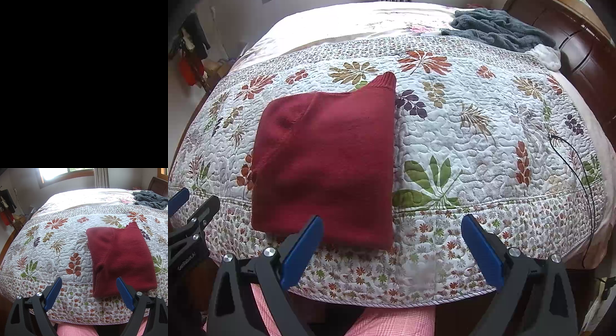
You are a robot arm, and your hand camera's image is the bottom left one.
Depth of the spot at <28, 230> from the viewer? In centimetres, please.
53.5 cm
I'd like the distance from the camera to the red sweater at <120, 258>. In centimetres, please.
23.7 cm
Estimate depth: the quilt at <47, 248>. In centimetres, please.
36.7 cm
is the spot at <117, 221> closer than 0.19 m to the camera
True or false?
false
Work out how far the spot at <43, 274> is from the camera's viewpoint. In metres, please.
0.288 m
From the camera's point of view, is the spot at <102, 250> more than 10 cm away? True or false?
true
